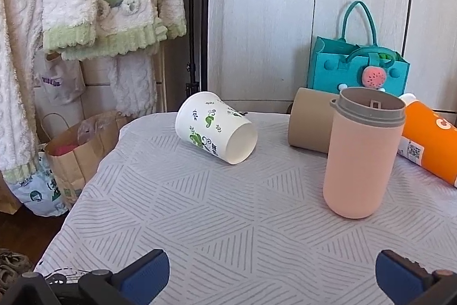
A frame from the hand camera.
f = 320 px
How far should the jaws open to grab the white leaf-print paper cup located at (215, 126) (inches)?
The span of the white leaf-print paper cup located at (215, 126) from edge to edge is 2.3 inches.
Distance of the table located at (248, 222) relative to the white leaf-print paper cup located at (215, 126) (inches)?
The table located at (248, 222) lies at a distance from the white leaf-print paper cup located at (215, 126) of about 4.7 inches.
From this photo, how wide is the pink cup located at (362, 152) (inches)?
The width across the pink cup located at (362, 152) works out to 2.4 inches.
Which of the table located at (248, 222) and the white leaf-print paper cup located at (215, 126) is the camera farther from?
Between the white leaf-print paper cup located at (215, 126) and the table located at (248, 222), the one that lies farther from the camera is the white leaf-print paper cup.
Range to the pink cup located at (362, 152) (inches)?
In this image, the depth of the pink cup located at (362, 152) is roughly 10.2 inches.
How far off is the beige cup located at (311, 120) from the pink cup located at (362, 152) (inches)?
A straight line from the pink cup located at (362, 152) to the beige cup located at (311, 120) would be 5.1 inches long.
